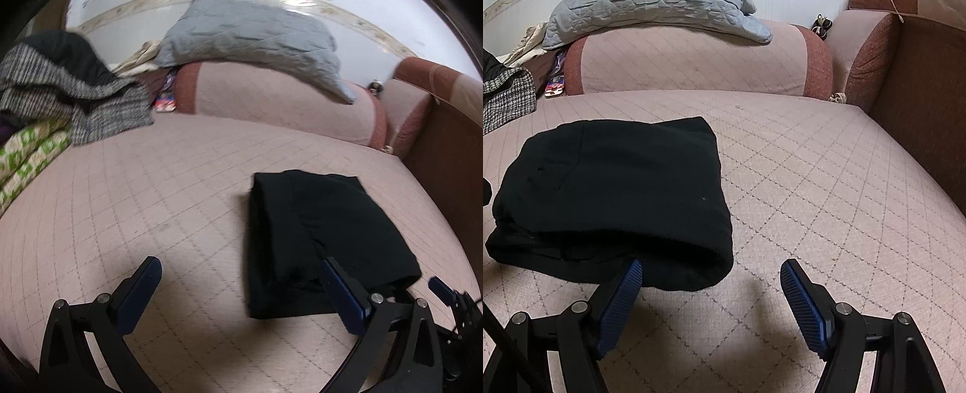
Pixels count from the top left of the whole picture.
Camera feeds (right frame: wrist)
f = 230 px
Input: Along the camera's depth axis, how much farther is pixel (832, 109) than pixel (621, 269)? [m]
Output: 0.395 meters
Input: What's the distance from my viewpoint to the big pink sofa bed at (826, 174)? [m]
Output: 0.261 meters
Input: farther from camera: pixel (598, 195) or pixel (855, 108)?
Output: pixel (855, 108)
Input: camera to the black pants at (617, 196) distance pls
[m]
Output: 0.128 meters
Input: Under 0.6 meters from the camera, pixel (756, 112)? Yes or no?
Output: yes
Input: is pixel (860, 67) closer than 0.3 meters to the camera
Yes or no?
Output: no
